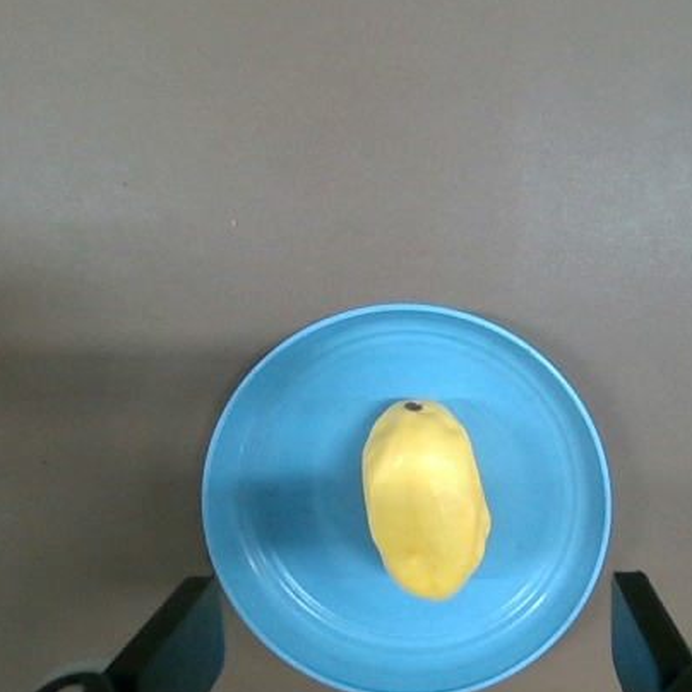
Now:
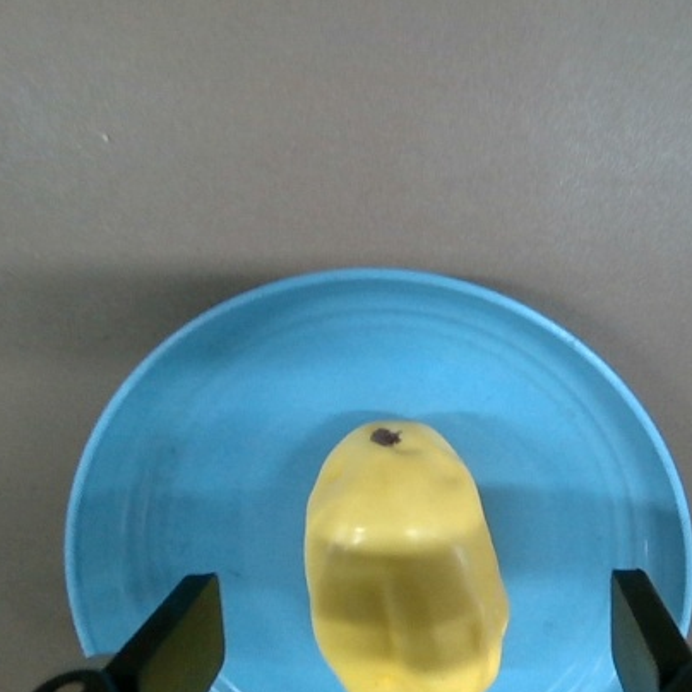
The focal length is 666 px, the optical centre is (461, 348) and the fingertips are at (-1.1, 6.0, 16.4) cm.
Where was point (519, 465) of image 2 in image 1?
[498, 433]
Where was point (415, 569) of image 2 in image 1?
[432, 481]
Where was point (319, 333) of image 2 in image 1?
[368, 347]
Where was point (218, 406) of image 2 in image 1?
[302, 396]
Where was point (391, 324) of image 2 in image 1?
[415, 341]
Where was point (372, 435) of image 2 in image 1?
[405, 405]
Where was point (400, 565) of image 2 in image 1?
[423, 479]
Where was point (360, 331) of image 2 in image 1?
[394, 346]
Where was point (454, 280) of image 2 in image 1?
[454, 310]
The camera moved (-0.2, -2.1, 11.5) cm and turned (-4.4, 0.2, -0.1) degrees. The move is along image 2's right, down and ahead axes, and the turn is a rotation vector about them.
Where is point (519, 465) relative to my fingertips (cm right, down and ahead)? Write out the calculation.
Match in image 1: (498, 433)
Lens distortion: small
Without the rotation = (498, 433) rotated by (4.4, -0.2, 0.1) degrees = (495, 381)
Disparity in y = 381 − 465 = -84 px
Pixels from centre = 381 − 348 = 33 px
Depth = (focal length × move down − pixels from centre × move ahead) / disparity = (666 × (-2.1) − 33 × 11.5) / (-84) = (-1398.6 − 379.5) / (-84) = -1778.1 / (-84) = 21.2 cm
Right of the camera = (x − centre x) × depth / focal length = (519 − 461) × 21.2 / 666 = 1.8 cm
Down from the camera = (y − centre y) × depth / focal length = (465 − 348) × 21.2 / 666 = 3.7 cm
Offset = (right, down, depth) − fingertips = (1.8, 3.7, 21.2) − (-1.1, 6.0, 16.4) = (2.9, -2.3, 4.8) cm
Between the fingers? no
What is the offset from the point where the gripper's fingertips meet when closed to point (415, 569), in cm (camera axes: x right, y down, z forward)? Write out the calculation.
Match in image 1: (432, 481)
Lens distortion: small
Without the rotation = (432, 481) rotated by (4.4, -0.2, 0.1) degrees = (430, 428)
Disparity in y = 428 − 569 = -141 px
Pixels from centre = 428 − 348 = 80 px
Depth = (focal length × move down − pixels from centre × move ahead) / disparity = (666 × (-2.1) − 80 × 11.5) / (-141) = (-1398.6 − 920) / (-141) = -2318.6 / (-141) = 16.4 cm
Right of the camera = (x − centre x) × depth / focal length = (415 − 461) × 16.4 / 666 = -1.1 cm
Down from the camera = (y − centre y) × depth / focal length = (569 − 348) × 16.4 / 666 = 5.4 cm
Offset = (right, down, depth) − fingertips = (-1.1, 5.4, 16.4) − (-1.1, 6.0, 16.4) = (0.0, -0.6, 0.0) cm
Between the fingers? yes
